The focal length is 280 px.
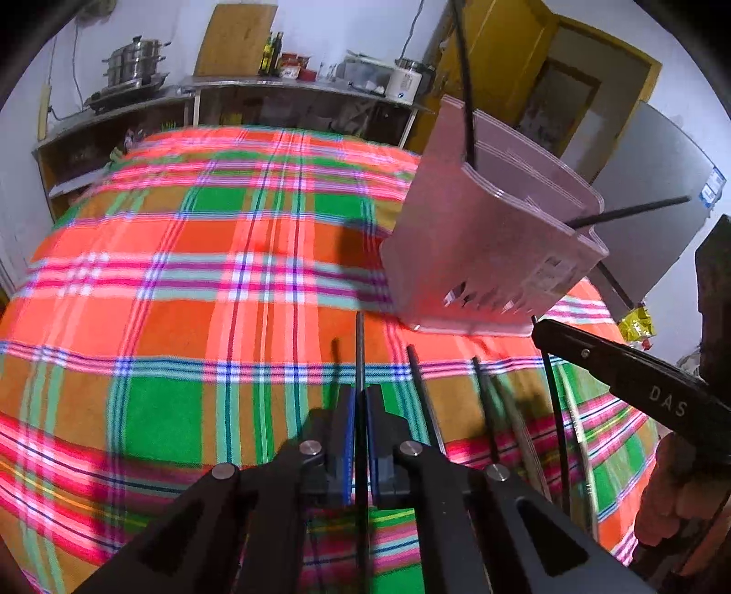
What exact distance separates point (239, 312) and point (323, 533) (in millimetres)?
129

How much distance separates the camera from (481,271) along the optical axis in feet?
0.522

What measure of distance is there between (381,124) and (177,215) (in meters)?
1.635

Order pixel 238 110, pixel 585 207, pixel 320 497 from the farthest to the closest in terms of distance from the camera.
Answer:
pixel 238 110 → pixel 585 207 → pixel 320 497

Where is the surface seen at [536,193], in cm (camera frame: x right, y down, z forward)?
(12.4, -9.0, 15.8)

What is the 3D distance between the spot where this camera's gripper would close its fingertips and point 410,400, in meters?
0.042

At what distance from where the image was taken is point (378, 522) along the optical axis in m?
0.112

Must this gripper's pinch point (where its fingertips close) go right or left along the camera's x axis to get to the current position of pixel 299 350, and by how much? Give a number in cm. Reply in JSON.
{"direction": "left", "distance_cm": 3.5}

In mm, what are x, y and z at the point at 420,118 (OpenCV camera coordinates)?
(319, -1102, 1230)

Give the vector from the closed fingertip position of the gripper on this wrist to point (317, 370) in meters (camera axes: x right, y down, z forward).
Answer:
(-0.024, -0.007, 0.021)

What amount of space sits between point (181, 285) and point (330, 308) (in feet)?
0.328

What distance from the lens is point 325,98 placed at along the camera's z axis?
1.159 metres

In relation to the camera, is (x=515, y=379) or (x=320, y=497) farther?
(x=515, y=379)

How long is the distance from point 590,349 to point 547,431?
0.300 feet

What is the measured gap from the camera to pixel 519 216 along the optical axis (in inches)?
4.81

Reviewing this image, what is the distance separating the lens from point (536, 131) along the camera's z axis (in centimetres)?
261.4

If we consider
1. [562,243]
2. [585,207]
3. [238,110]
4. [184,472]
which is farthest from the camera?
[238,110]

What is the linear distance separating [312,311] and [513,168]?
0.161 metres

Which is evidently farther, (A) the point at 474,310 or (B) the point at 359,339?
(A) the point at 474,310

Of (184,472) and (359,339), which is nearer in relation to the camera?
(184,472)

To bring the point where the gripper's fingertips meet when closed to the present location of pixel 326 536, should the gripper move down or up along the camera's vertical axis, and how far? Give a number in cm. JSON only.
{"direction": "down", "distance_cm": 6.7}

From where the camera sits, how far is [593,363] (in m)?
0.110

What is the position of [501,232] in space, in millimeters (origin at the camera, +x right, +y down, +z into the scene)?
(75, -47, 133)

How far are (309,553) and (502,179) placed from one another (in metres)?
0.235

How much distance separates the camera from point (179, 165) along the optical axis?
0.762 feet

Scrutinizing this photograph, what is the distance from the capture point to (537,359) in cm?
21.3

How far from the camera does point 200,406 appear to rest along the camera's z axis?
0.118 metres
